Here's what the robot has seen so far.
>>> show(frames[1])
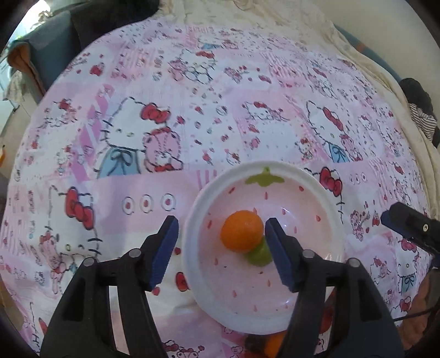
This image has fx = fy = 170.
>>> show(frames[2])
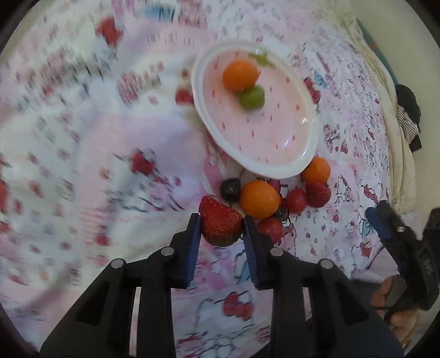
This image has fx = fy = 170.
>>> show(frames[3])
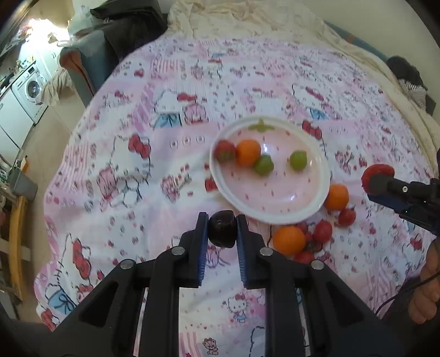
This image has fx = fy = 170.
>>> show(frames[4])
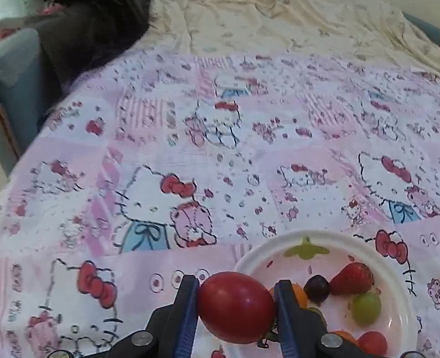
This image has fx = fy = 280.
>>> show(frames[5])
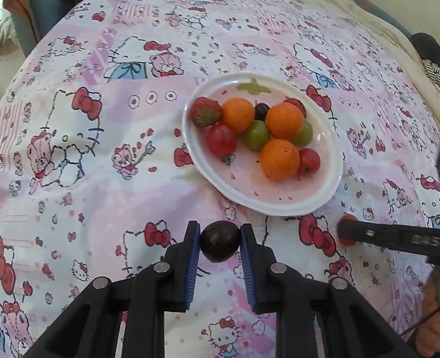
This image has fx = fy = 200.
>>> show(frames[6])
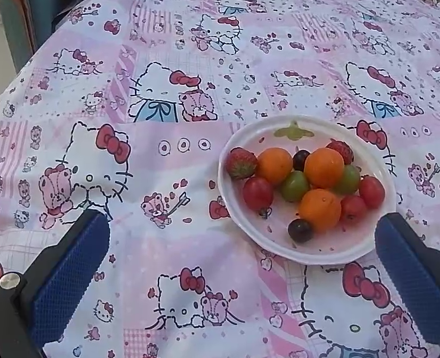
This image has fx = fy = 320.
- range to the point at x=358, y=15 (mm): 603
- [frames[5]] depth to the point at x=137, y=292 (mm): 60
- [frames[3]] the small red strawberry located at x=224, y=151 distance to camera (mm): 235
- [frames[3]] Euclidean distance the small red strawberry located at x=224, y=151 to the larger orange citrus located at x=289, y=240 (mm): 147
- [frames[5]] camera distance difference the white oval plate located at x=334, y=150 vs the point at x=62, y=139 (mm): 63
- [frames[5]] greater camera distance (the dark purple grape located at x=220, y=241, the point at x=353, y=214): point at x=353, y=214
